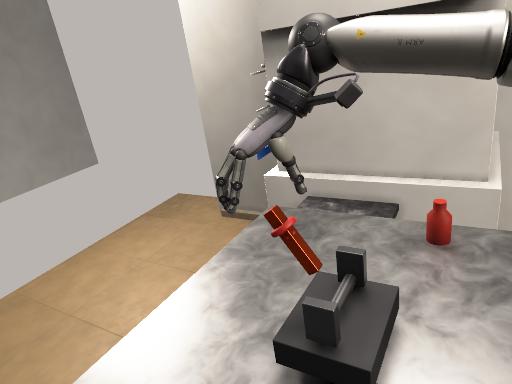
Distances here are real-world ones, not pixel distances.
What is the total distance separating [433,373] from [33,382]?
1.881 meters

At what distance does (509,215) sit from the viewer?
205.9 cm

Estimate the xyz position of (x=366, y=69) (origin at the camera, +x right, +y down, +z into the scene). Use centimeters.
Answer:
(12.8, -14.2, 42.7)

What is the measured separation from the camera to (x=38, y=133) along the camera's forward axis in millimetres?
4701

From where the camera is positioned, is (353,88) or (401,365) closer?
(353,88)

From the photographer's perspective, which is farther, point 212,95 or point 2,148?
point 2,148

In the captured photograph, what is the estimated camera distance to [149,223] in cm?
320.9

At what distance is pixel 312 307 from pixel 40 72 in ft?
17.399

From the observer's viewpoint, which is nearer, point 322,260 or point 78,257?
point 322,260

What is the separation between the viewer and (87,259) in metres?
2.766

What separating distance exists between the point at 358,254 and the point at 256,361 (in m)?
0.233

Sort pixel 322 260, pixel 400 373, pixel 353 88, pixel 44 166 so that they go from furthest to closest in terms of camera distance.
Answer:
1. pixel 44 166
2. pixel 322 260
3. pixel 400 373
4. pixel 353 88

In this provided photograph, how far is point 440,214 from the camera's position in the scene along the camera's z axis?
78.3cm

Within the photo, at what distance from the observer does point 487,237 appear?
2.637ft

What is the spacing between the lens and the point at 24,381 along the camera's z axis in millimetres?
1741

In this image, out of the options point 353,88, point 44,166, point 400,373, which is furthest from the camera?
point 44,166

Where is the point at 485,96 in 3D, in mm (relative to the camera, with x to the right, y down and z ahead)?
(781, -325, 1255)

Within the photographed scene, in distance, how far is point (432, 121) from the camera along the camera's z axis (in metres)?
1.368

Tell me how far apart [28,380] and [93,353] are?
293mm

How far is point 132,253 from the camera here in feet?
9.026

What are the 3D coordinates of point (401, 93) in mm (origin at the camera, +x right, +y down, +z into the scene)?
(546, -370, 1384)

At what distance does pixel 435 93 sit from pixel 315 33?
1.089 meters

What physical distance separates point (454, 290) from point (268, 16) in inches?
48.06
